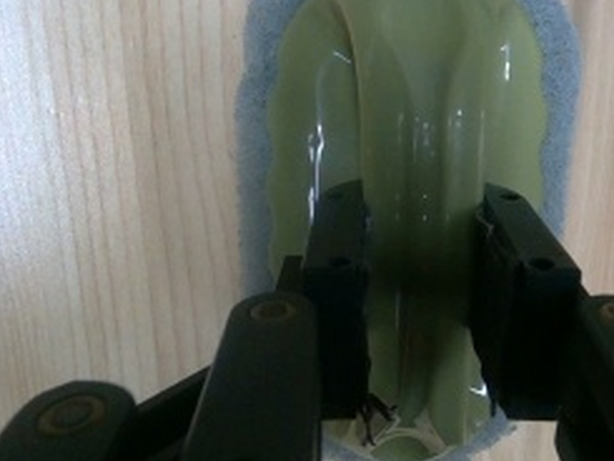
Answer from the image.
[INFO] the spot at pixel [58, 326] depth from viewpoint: 17.6 centimeters
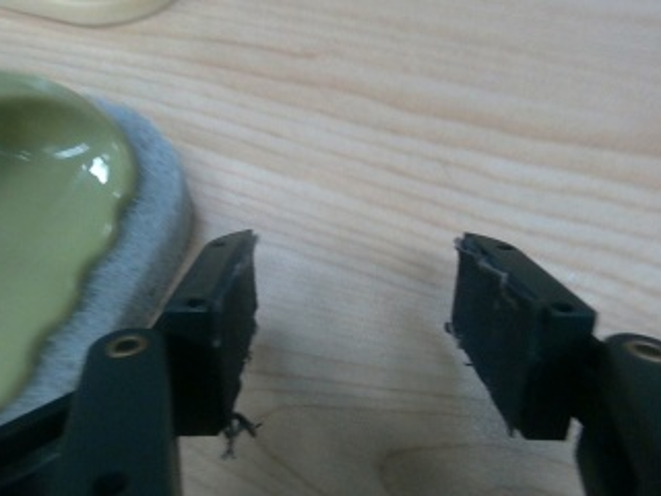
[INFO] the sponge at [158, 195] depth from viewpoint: 11.6 centimeters
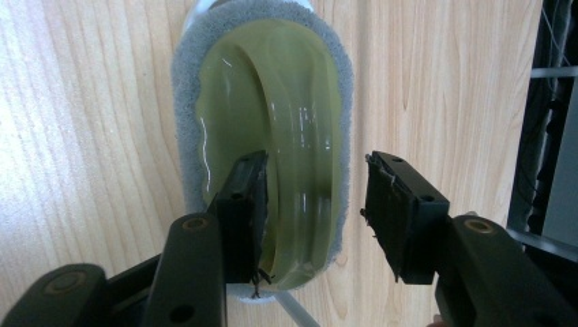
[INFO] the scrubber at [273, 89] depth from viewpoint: 9.0 centimeters
